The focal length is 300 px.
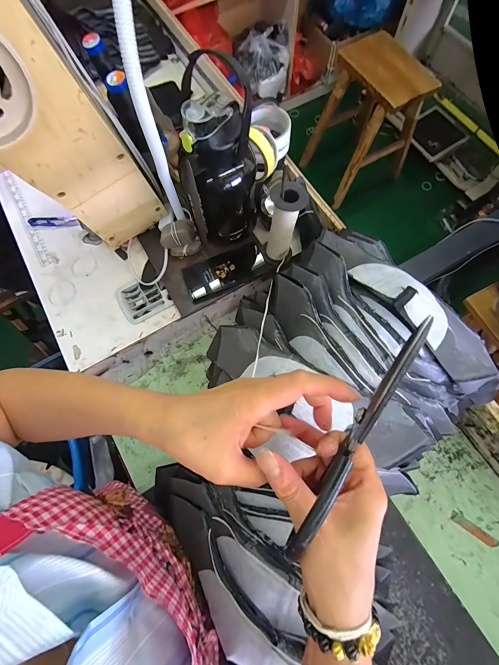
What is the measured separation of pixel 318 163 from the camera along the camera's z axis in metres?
1.792

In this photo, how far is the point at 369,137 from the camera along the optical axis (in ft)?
4.058

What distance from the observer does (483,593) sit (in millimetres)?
441

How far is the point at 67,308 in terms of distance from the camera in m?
0.565

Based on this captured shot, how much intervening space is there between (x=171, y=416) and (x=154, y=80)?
0.928m

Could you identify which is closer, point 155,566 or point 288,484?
point 288,484

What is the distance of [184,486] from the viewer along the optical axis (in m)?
0.404

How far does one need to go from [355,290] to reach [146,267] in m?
0.396

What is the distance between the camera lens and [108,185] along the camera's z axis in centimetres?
47.1

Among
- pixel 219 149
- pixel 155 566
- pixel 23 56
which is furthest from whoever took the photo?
pixel 219 149

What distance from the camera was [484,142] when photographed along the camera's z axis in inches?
62.55

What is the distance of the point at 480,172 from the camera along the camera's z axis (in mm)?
1658

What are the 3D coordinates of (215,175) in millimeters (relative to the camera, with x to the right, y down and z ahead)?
(-53, -245, 462)

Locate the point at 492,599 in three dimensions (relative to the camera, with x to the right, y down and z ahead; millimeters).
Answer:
(360, 395, 439)

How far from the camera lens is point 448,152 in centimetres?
161.1

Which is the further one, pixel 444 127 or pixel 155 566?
pixel 444 127

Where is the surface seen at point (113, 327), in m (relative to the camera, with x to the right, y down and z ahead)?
(-0.255, -0.010, 0.556)

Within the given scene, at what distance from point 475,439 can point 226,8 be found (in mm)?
2095

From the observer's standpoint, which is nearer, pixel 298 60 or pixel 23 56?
pixel 23 56

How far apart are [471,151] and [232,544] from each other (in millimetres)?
2191

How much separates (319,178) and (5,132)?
1816mm

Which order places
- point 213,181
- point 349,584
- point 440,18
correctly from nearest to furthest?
point 349,584, point 213,181, point 440,18

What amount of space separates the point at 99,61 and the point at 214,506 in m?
0.667
